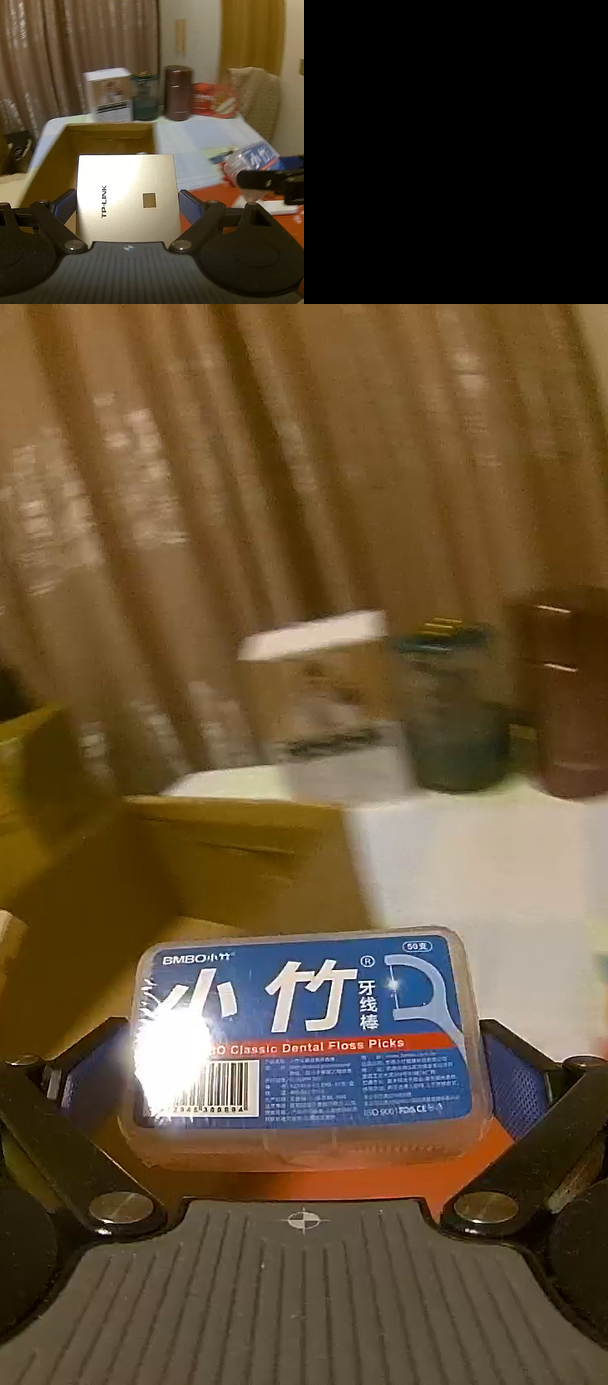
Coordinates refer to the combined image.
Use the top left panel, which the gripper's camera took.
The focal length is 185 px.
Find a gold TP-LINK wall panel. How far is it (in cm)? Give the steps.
Pixel: (126, 198)
Edge pixels: (76, 200), (178, 199)
Apparent span = sqrt((178 - 76)^2 + (200 - 199)^2) = 102 px
Real span: about 7.5 cm
Distance from the camera = focal length * real span / apparent span = 185 * 7.5 / 102 = 13.6 cm
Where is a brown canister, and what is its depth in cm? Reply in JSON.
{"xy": [177, 92], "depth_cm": 61.2}
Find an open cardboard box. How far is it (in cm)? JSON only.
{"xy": [106, 136], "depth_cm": 43.0}
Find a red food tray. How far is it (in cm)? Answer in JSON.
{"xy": [215, 100], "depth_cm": 65.6}
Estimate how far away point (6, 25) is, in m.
0.986
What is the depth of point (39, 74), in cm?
132.9
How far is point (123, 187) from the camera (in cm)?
13.5
